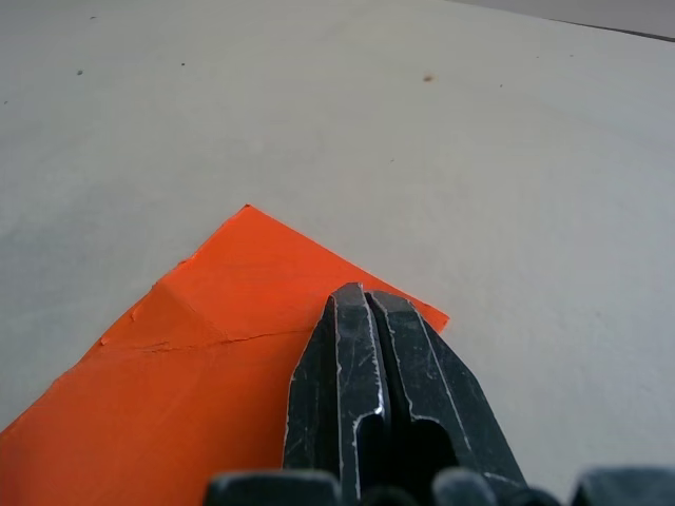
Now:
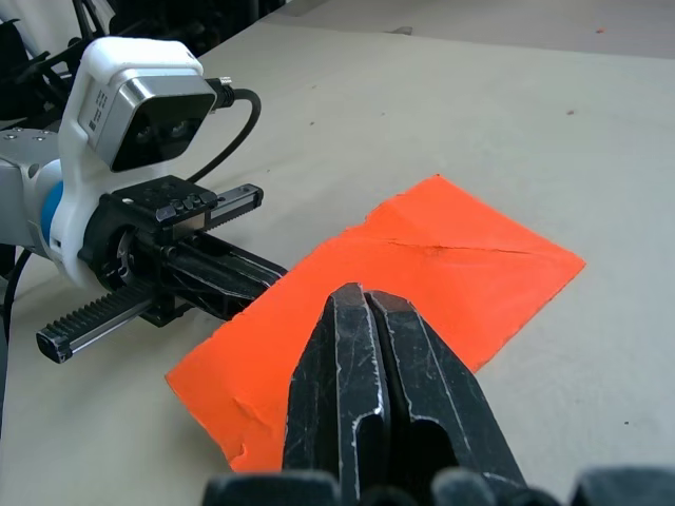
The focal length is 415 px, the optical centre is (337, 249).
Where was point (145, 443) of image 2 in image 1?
out of view
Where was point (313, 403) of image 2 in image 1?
on the gripper
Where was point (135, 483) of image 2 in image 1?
out of view
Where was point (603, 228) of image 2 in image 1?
[462, 276]
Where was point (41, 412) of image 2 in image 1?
out of view
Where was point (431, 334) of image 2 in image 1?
on the gripper
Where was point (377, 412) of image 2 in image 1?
on the gripper
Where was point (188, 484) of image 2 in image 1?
out of view
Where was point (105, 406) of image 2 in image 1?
out of view
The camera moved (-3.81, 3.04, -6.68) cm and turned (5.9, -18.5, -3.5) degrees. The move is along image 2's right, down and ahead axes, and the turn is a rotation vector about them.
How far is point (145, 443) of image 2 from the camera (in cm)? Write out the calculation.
Same point in image 1: out of view, so can't triangulate
Estimated depth ≈ 16.2 cm
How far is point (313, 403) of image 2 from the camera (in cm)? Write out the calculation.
Same point in image 1: it moves with the camera, so can't triangulate
Estimated depth ≈ 6.3 cm
